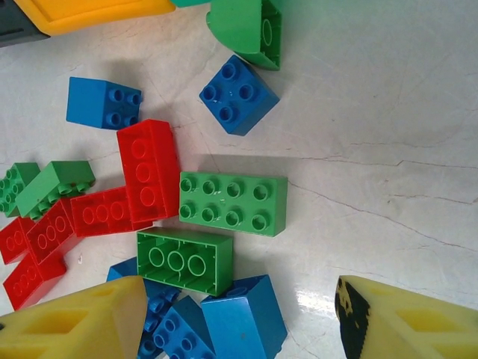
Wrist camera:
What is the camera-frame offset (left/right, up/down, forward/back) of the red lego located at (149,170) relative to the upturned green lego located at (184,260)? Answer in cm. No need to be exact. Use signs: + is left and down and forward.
2, -6, 1
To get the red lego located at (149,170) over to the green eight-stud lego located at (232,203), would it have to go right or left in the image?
right
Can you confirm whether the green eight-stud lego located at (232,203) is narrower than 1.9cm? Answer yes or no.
No.
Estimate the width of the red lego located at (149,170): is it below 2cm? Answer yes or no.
No.
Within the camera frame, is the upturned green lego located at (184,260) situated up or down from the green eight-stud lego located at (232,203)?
down
